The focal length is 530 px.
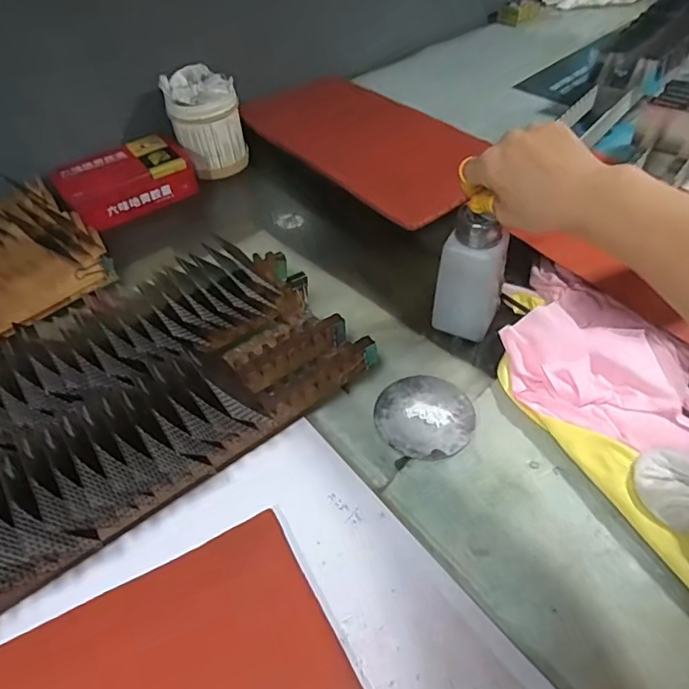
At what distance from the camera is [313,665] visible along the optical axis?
0.334 meters

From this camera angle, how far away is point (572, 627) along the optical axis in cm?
34.7

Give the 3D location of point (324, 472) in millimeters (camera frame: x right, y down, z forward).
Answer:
(-17, 104, 427)

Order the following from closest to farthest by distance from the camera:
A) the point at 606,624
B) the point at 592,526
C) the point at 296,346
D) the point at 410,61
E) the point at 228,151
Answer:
the point at 606,624 < the point at 592,526 < the point at 296,346 < the point at 228,151 < the point at 410,61

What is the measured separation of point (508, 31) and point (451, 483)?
0.934m

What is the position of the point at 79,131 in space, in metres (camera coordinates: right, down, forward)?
(-0.580, -0.467, 1.152)

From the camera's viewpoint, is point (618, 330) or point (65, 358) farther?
point (618, 330)

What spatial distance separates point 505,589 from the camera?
365mm

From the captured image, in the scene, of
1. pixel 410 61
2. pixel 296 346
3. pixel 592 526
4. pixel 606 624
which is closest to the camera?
pixel 606 624

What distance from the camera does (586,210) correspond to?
329mm

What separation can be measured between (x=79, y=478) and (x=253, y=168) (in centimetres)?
63.5

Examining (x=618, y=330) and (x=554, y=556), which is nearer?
(x=554, y=556)

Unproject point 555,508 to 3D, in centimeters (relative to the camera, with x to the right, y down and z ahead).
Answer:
(16.1, 12.6, 40.3)

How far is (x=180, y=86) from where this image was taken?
0.705 m

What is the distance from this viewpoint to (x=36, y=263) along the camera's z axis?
0.527 metres

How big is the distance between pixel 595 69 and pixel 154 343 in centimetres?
71.5

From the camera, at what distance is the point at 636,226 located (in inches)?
12.05

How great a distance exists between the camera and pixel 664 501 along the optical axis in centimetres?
37.5

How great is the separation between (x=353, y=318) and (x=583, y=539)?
0.973 feet

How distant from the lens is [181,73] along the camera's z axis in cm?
71.9

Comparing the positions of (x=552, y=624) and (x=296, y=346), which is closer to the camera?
(x=552, y=624)

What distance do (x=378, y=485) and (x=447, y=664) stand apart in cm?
13.4

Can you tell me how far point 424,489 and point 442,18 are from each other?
1358 mm
